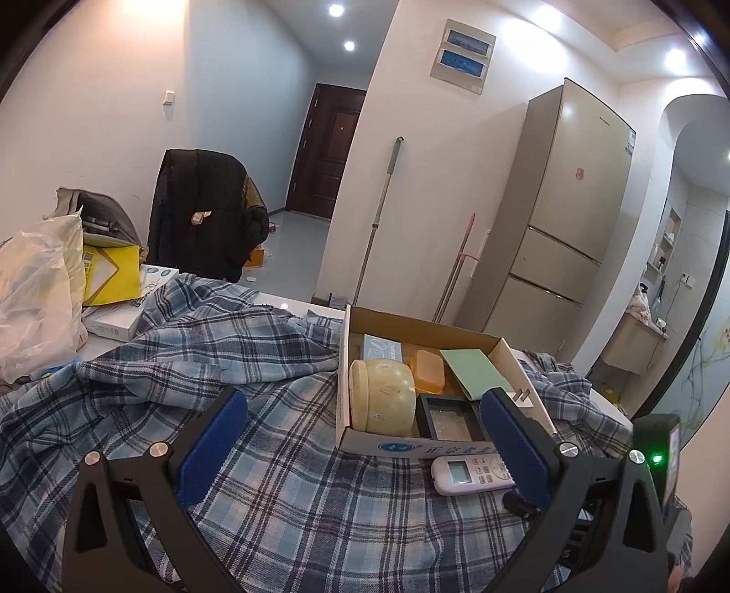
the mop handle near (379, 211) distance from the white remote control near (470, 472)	1.51 m
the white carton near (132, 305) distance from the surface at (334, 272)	1.54 m
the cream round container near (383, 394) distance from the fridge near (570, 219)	1.33 m
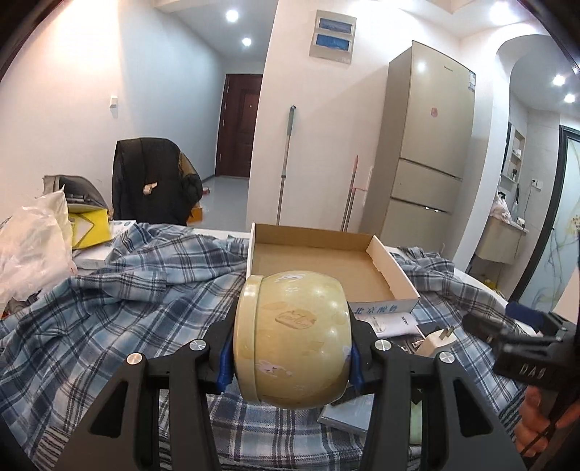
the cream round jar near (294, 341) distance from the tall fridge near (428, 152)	1.40 m
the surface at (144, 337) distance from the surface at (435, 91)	1.59 m
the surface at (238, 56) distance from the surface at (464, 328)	4.61 m
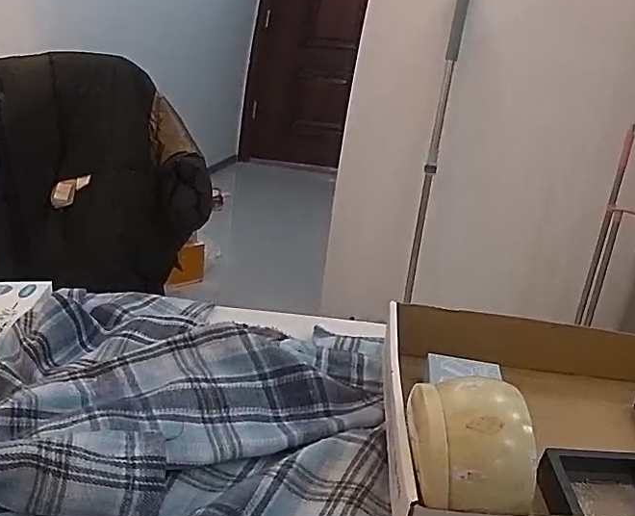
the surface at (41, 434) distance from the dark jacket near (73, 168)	1.22 m
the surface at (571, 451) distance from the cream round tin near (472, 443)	0.10 m
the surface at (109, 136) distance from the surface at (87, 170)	0.09 m
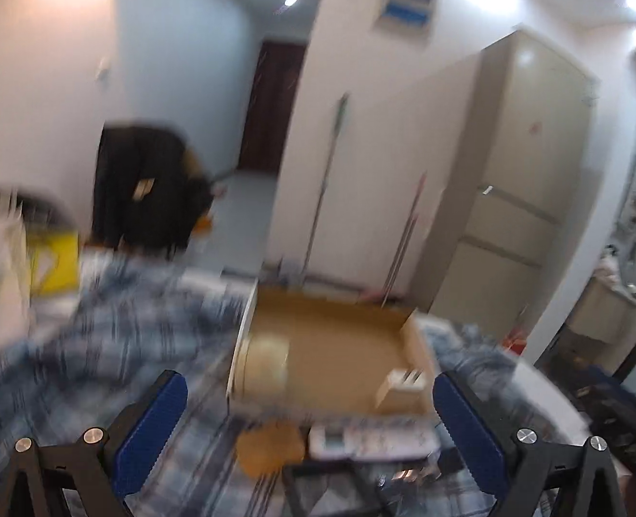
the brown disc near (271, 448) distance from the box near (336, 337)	0.20 m
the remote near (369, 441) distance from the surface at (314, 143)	1.57 m
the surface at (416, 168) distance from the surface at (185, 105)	2.22 m
